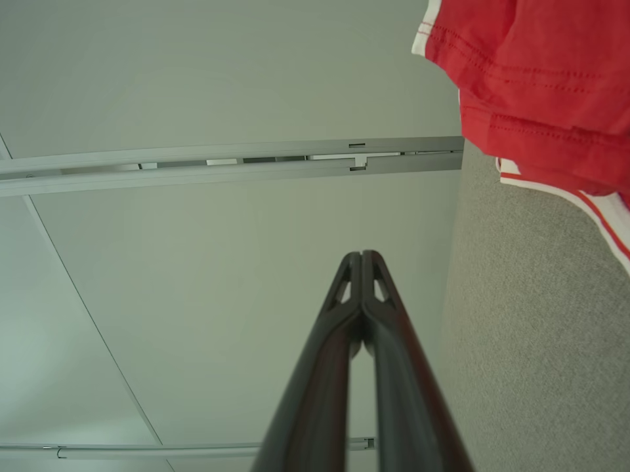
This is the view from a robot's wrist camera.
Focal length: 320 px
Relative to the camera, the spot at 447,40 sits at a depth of 16.3 cm.
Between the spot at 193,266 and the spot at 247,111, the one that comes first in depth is the spot at 247,111.
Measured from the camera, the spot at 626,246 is 12.0 cm away.
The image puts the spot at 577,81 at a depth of 9.9 cm.
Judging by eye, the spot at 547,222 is 18.7 cm from the camera.
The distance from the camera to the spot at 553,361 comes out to 18.6 cm.
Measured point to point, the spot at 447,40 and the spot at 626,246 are 13.1 cm apart.
